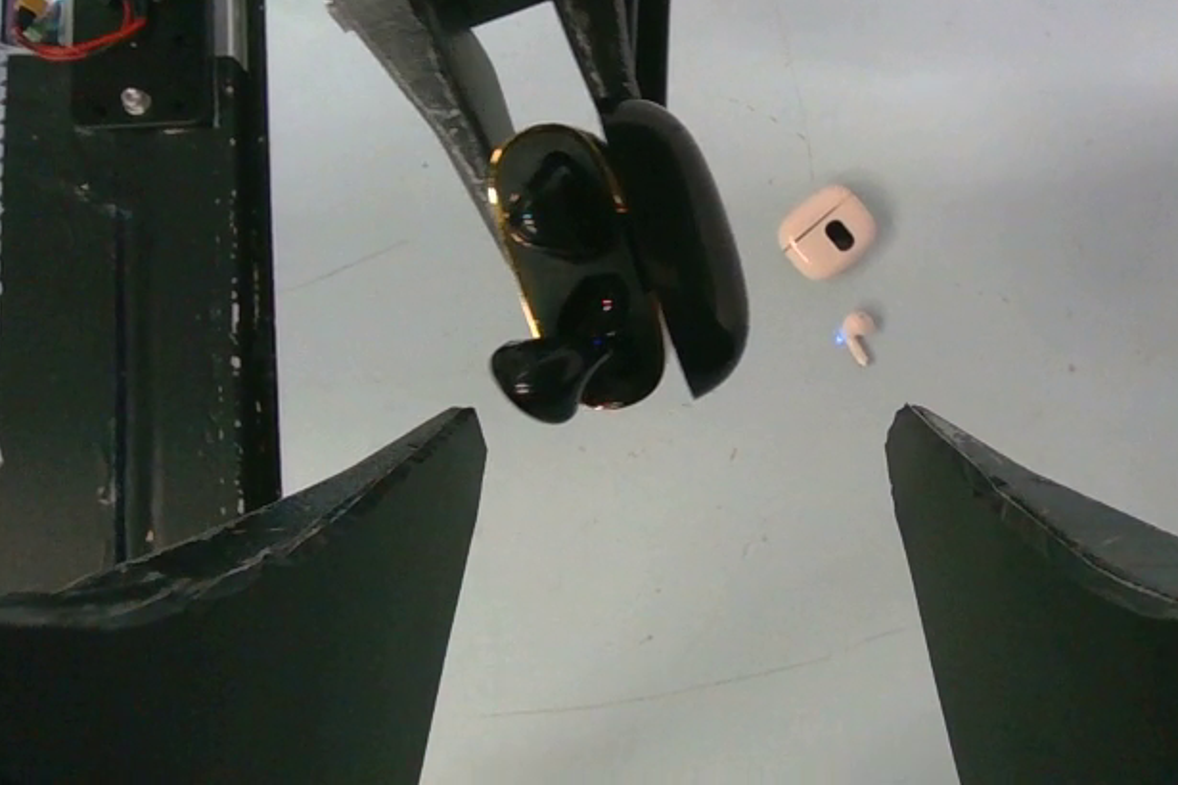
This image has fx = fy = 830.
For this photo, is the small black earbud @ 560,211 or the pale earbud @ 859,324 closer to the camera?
The small black earbud
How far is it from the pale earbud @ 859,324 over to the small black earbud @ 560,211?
14.2 in
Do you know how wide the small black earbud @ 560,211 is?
0.7 in
